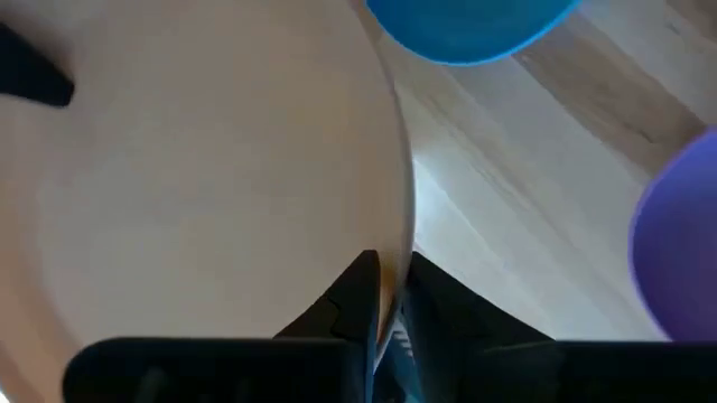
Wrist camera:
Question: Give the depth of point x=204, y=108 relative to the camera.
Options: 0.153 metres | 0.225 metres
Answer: 0.153 metres

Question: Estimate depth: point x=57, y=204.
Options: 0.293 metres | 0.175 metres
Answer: 0.175 metres

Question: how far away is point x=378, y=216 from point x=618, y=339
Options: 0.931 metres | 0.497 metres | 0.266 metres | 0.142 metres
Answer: 0.266 metres

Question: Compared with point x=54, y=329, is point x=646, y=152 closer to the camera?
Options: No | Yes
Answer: No

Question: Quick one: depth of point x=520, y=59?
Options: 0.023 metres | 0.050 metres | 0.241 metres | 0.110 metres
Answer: 0.241 metres

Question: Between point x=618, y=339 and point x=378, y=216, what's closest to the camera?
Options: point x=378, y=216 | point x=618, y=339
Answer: point x=378, y=216

